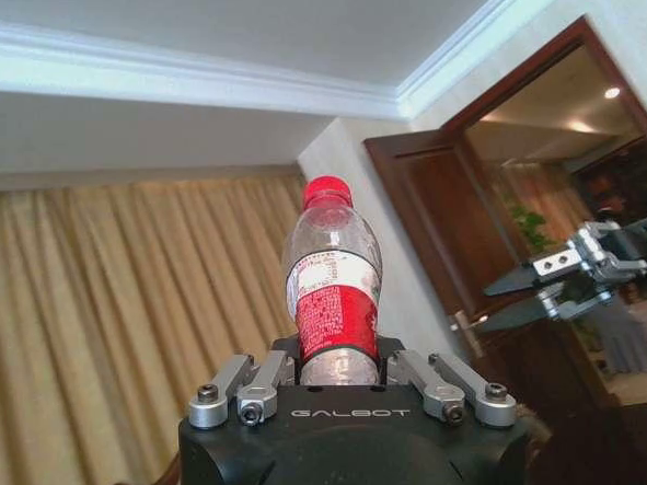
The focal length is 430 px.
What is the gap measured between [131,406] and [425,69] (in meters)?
2.59

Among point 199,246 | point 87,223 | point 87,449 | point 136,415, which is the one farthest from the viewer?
point 199,246

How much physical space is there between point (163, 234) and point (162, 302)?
1.335ft

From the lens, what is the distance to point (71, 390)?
71.15 inches

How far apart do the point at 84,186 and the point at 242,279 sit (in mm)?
1004

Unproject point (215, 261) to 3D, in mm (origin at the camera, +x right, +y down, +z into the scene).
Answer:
(-647, 111, 2563)

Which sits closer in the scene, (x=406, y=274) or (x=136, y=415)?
(x=136, y=415)

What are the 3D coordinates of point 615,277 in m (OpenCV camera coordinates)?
(0.200, 0.024, 0.297)

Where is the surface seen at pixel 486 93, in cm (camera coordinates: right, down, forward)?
(96.7, -88.3, 258.1)

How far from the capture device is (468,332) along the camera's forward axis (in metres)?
2.06

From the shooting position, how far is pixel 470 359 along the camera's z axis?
205.4 centimetres

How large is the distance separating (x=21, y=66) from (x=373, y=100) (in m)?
1.96

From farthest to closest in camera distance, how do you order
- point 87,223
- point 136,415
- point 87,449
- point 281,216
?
1. point 281,216
2. point 87,223
3. point 136,415
4. point 87,449

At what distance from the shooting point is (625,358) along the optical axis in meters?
3.27

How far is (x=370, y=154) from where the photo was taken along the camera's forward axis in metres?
2.32

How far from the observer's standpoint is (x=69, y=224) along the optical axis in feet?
7.03

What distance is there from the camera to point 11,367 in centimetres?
173.4

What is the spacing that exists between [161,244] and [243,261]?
20.08 inches

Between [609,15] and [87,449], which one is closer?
[87,449]

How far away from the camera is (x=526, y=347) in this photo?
2241 millimetres

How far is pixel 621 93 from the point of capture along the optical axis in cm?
215.0

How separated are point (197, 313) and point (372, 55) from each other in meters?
1.78

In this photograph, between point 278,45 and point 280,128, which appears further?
point 280,128
